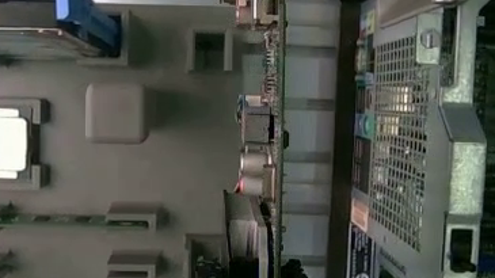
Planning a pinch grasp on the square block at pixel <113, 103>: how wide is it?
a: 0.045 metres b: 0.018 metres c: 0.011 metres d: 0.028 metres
d
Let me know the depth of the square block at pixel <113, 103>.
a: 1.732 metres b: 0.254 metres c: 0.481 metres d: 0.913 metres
b
